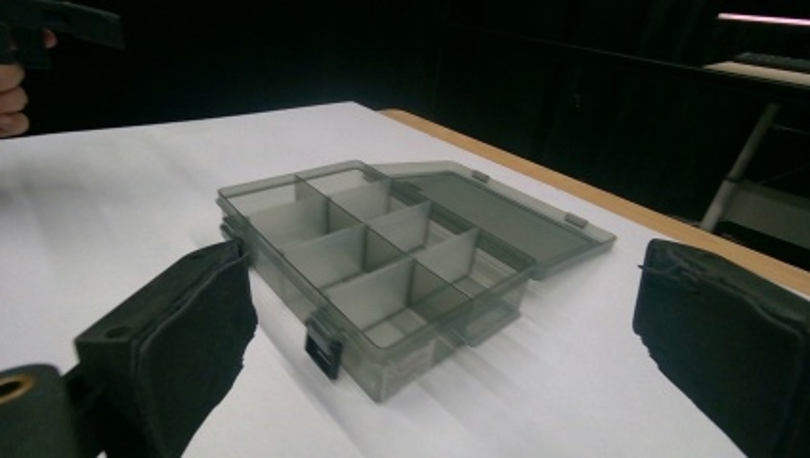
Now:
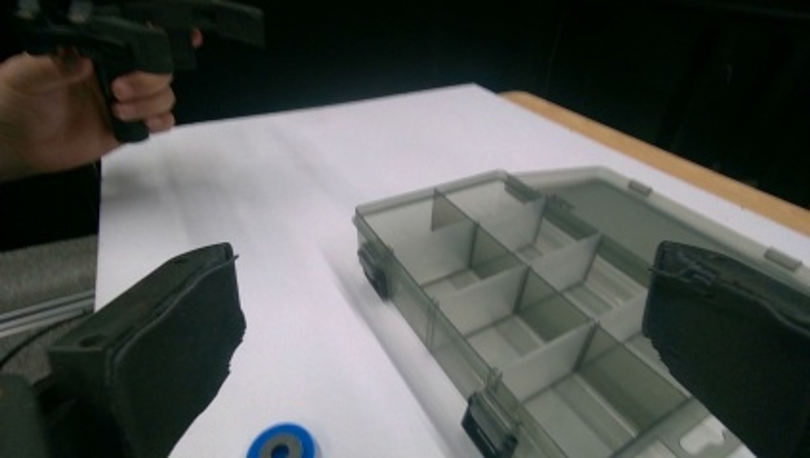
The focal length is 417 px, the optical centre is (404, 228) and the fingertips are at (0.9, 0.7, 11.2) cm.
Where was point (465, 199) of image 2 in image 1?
[324, 183]
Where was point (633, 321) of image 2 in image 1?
[453, 264]
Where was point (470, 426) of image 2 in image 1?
[311, 348]
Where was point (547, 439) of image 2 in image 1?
[362, 337]
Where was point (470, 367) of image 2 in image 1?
[309, 299]
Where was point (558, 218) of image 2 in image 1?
[404, 195]
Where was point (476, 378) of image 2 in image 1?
[312, 306]
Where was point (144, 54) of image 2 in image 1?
out of view
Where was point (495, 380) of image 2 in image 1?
[326, 303]
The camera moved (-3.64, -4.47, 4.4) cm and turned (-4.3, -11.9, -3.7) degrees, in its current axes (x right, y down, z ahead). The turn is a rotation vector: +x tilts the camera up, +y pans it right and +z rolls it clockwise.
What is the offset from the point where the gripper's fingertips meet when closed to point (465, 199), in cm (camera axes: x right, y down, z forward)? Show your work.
Same point in image 1: (324, 183)
Lens distortion: small
Corrected for the turn = (324, 183) rotated by (4.3, 11.9, 3.7) degrees = (415, 150)
Disparity in x = 415 - 465 = -50 px
Pixels from centre = 415 - 404 = 11 px
Depth = (focal length * move right - pixels from centre * move ahead) / disparity = (417 * (-3.64) - 11 * 4.4) / (-50) = (-1517.88 - 48.4) / (-50) = -1566.28 / (-50) = 31.3 cm
Right of the camera = (x - centre x) * depth / focal length = (465 - 404) * 31.3 / 417 = 4.6 cm
Down from the camera = (y - centre y) * depth / focal length = (199 - 228) * 31.3 / 417 = -2.2 cm
From the fingertips = (right, down, depth) - fingertips = (4.6, -2.2, 31.3) - (0.9, 0.7, 11.2) = (3.7, -2.9, 20.1) cm
Between the fingers? no
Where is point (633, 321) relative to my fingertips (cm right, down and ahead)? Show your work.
Same point in image 1: (453, 264)
Lens distortion: small
Corrected for the turn = (453, 264) rotated by (4.3, 11.9, 3.7) degrees = (542, 240)
Disparity in x = 542 - 633 = -91 px
Pixels from centre = 542 - 404 = 138 px
Depth = (focal length * move right - pixels from centre * move ahead) / disparity = (417 * (-3.64) - 138 * 4.4) / (-91) = (-1517.88 - 607.2) / (-91) = -2125.08 / (-91) = 23.4 cm
Right of the camera ≈ 13.0 cm
Down from the camera ≈ 5.3 cm
From the fingertips = (right, down, depth) - fingertips = (13.0, 5.3, 23.4) - (0.9, 0.7, 11.2) = (12.1, 4.6, 12.2) cm
Between the fingers? no
